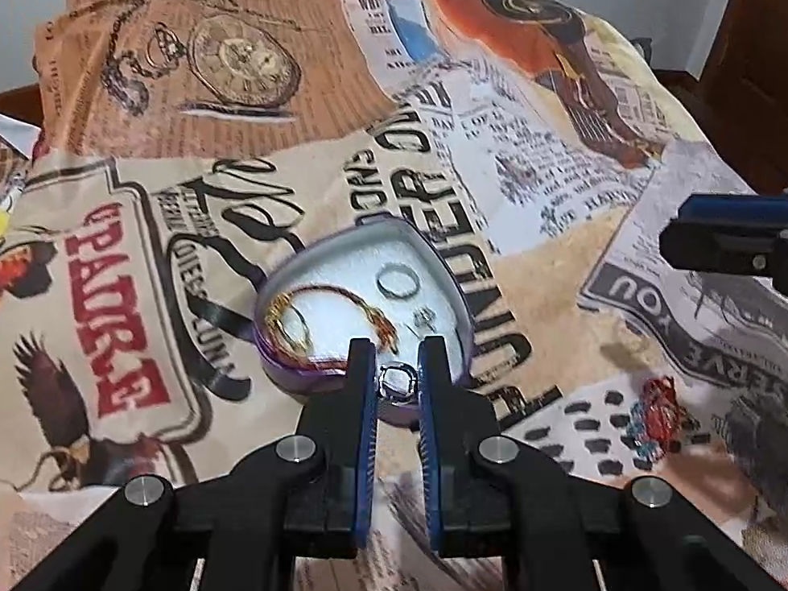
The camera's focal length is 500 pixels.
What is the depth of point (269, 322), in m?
0.214
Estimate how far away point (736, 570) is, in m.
0.044
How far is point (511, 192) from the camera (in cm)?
32.7
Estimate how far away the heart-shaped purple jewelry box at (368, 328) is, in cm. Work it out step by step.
True size ≈ 9.9 cm
Opposite edges: (282, 388), (450, 272)
Size in pixels = √((450 - 282)² + (388 - 272)²) = 204 px
Depth = focal length · true size / size in pixels = 500 · 9.9 / 204 = 24.3 cm
